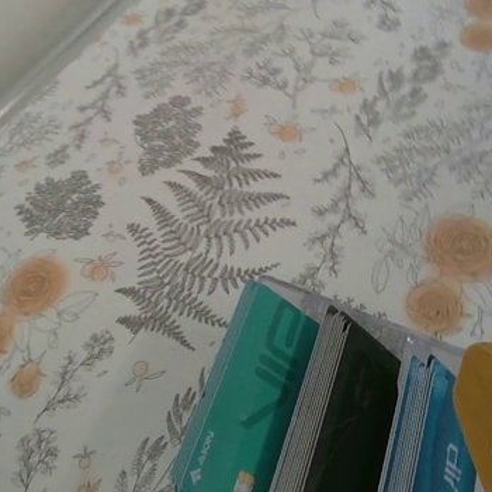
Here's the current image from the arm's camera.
To point right at the teal credit card @ (232, 442), I need to shift two centimetres right and eleven centimetres down.
In this image, the depth of the teal credit card @ (232, 442) is roughly twenty-one centimetres.
